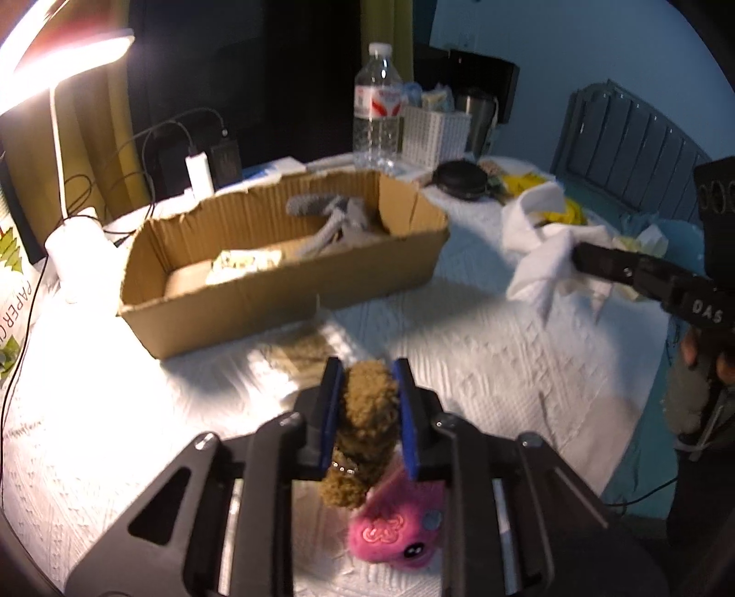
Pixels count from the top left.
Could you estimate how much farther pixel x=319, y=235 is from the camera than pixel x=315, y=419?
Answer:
18.7 cm
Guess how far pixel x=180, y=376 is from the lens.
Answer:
17.5 cm
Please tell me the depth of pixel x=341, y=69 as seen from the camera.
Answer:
73.9 cm
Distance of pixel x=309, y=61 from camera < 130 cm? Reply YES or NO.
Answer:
YES
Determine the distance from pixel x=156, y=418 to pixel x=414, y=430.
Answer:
18.7 cm
